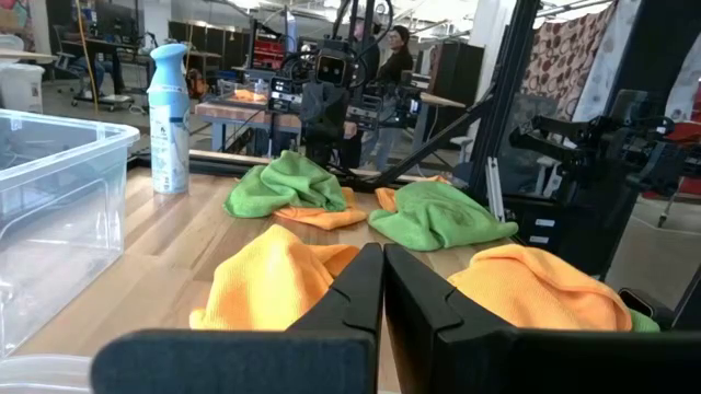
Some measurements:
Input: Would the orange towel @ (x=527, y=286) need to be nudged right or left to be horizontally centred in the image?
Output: left
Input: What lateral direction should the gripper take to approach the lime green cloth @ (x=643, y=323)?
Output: right
